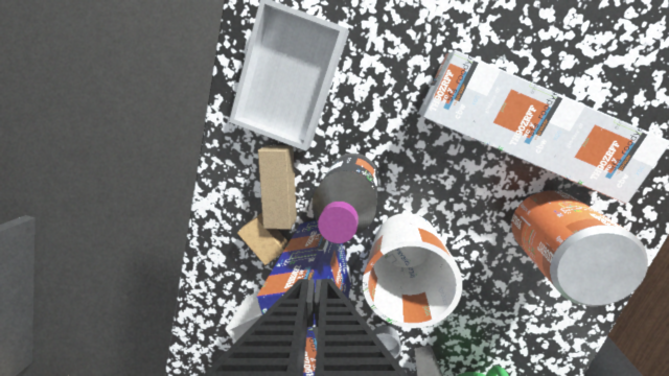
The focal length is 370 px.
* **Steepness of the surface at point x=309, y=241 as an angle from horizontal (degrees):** 90
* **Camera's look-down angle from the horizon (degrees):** 72
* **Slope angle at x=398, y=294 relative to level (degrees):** 84
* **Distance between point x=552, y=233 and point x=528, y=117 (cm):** 10.5
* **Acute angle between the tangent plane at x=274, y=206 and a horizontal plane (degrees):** 0
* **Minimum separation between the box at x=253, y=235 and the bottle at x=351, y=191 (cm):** 8.6
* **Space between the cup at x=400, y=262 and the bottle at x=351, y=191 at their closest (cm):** 2.5
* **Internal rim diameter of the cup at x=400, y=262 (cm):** 8.1
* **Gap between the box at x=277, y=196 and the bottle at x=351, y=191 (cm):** 4.0
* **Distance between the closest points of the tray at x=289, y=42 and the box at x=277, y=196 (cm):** 0.6
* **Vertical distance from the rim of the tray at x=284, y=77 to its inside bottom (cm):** 2.2
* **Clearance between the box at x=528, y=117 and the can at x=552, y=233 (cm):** 1.6
